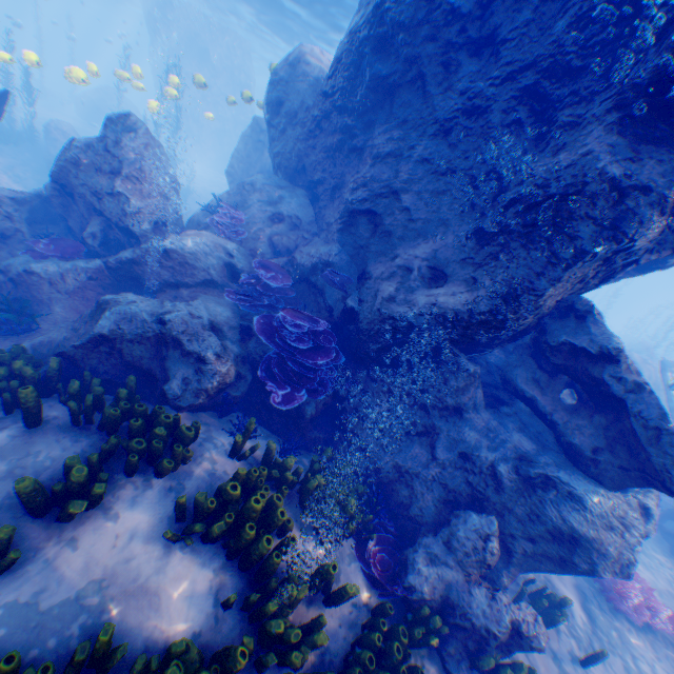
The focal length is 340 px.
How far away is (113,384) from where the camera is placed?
19.1ft

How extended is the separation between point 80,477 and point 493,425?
21.3ft

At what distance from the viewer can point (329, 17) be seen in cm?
1981

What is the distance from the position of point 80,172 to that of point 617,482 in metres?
12.6

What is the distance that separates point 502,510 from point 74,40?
42.3 metres

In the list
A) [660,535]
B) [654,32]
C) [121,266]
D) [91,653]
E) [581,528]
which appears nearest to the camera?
[91,653]

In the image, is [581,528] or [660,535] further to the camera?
[660,535]

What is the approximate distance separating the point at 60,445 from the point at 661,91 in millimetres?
8767

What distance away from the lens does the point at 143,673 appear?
10.1ft

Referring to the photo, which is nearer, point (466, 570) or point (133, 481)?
point (133, 481)

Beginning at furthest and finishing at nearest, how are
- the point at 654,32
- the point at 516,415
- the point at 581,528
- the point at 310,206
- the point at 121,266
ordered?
the point at 310,206 > the point at 121,266 > the point at 516,415 > the point at 581,528 > the point at 654,32

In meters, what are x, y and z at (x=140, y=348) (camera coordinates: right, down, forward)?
(-3.36, 0.19, 5.77)

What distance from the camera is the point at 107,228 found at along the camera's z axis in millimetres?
8438

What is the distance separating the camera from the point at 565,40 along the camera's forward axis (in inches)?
199

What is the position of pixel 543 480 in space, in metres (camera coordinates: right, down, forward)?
(3.50, 2.43, 5.70)

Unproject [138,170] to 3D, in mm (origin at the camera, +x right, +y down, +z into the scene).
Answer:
(-4864, -4090, 8258)

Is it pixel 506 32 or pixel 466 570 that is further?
pixel 506 32

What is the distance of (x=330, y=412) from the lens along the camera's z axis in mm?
7660

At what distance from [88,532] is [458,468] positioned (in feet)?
18.3

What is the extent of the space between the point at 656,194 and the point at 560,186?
1173 mm

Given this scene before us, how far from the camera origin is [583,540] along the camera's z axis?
5.55m

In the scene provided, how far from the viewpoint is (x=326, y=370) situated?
679cm

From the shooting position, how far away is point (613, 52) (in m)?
4.69
